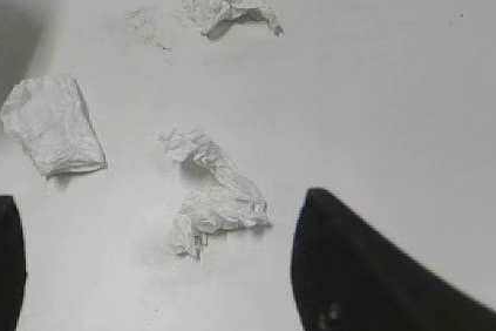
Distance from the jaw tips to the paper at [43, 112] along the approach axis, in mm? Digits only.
265
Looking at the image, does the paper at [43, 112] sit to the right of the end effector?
no
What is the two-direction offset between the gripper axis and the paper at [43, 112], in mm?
left 75, down 86
